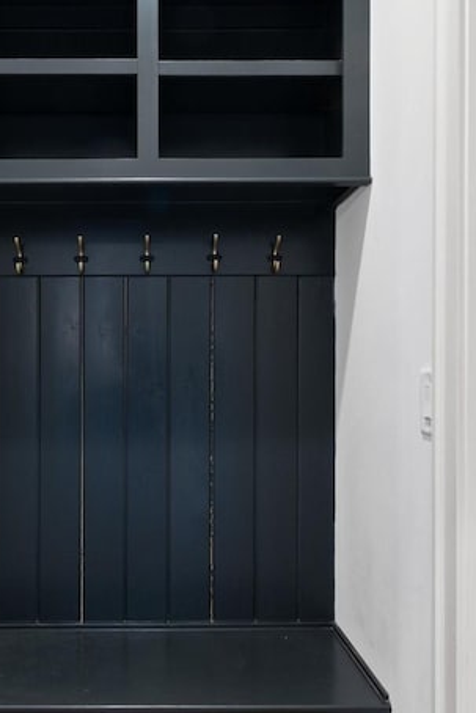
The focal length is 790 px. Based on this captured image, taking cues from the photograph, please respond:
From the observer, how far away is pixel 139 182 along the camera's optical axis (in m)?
2.09

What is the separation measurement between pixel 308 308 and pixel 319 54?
746 mm

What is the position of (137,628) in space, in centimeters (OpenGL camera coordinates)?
(-31, -85, -241)

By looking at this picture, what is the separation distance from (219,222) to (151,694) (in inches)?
54.3

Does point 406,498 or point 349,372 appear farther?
point 349,372

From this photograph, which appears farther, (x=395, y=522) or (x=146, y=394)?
(x=146, y=394)

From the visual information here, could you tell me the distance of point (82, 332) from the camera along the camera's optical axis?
2437 millimetres

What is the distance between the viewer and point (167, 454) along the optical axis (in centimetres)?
245

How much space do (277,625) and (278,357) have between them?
836mm

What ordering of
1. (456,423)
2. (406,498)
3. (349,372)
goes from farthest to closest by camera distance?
(349,372) > (406,498) > (456,423)

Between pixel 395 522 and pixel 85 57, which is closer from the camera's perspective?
pixel 395 522

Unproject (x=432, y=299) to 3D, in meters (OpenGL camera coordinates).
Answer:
(0.38, 0.11, -1.62)

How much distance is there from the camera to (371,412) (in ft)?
6.83

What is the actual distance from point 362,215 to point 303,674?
1.23 meters

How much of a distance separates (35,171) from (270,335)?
0.87 metres

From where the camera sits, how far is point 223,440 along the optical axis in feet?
8.10

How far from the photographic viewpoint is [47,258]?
95.4 inches

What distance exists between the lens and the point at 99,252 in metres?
2.45

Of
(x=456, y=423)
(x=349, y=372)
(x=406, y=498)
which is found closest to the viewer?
(x=456, y=423)

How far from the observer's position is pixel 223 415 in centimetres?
247

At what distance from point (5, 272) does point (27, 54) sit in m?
0.65

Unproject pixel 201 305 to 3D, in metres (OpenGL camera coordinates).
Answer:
(-0.12, 0.16, -2.48)

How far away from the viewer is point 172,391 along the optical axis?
2.46 meters
